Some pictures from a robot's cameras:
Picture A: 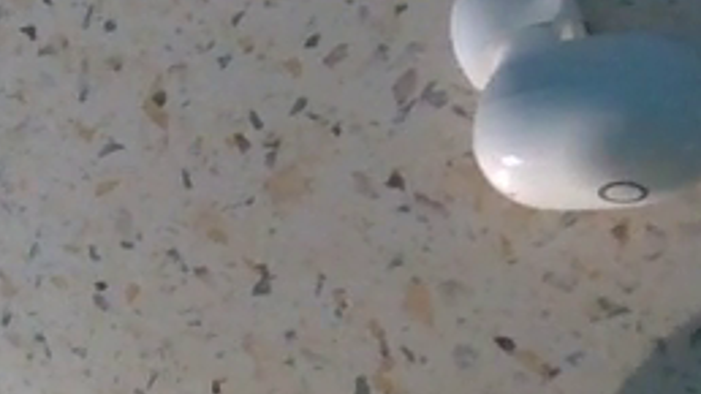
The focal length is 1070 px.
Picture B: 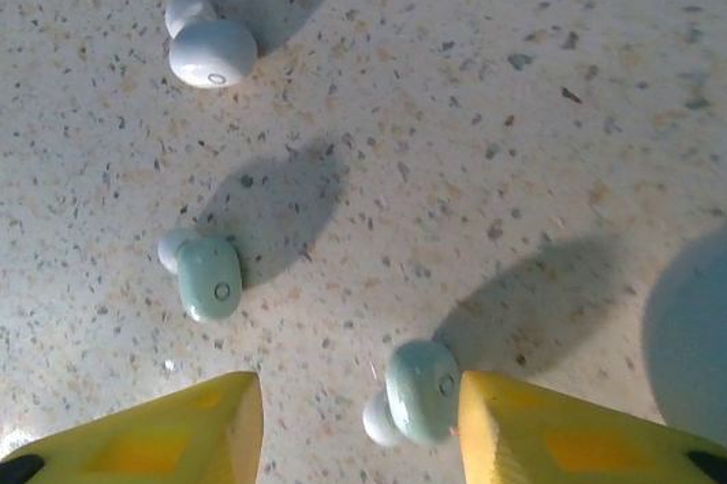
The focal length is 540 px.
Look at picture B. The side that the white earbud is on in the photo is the left.
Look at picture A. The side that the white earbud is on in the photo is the right.
